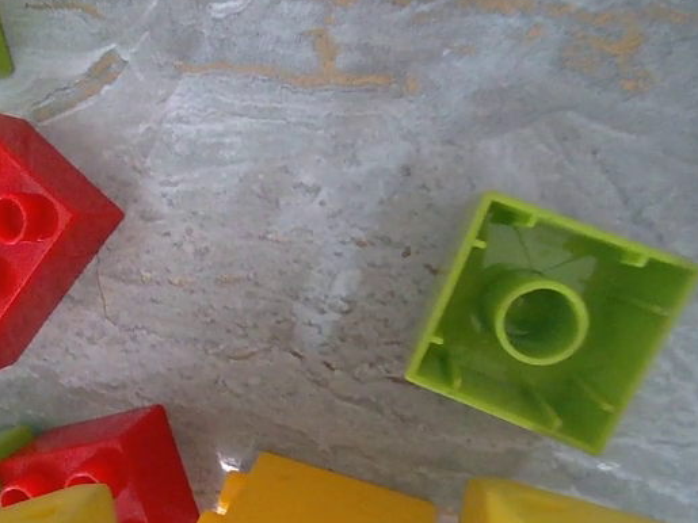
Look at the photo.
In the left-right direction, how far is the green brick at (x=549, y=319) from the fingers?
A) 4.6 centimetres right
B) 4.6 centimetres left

A

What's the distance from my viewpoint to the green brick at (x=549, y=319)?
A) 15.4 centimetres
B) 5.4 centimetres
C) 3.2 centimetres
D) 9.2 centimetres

D

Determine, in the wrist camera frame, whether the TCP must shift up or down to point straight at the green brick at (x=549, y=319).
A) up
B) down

A

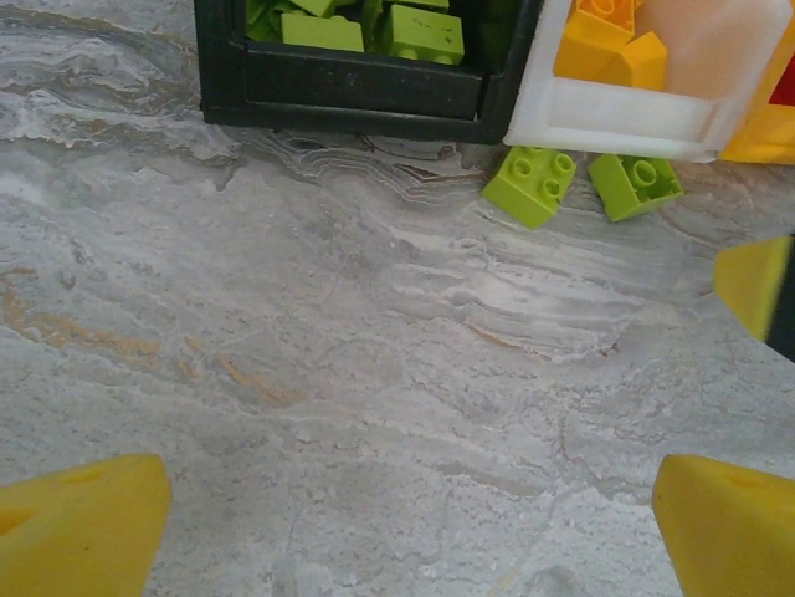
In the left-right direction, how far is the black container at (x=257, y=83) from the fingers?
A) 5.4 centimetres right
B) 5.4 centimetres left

B

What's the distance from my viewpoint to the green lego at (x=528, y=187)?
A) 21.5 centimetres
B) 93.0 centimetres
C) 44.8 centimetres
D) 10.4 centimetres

A

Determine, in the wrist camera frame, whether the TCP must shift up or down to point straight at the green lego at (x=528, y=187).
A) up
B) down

A

